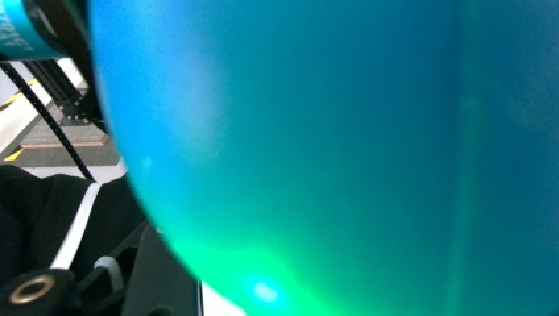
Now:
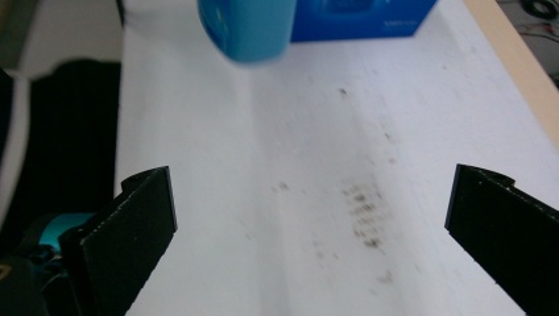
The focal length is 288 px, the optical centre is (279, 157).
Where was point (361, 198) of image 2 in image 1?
out of view
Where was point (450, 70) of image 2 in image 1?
out of view
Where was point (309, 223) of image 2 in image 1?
out of view
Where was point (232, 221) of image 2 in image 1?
out of view
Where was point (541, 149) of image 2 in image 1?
out of view
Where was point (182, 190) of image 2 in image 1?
out of view
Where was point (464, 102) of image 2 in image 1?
out of view
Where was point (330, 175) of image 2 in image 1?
out of view
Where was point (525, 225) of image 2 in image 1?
on the gripper
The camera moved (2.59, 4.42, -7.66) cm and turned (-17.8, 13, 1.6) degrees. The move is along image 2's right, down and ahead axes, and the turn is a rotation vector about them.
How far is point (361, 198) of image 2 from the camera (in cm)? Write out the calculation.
Match in image 1: out of view, so can't triangulate
Depth by eye ≈ 29.6 cm
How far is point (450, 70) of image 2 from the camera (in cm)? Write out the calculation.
Match in image 1: out of view, so can't triangulate
Depth by eye ≈ 38.2 cm
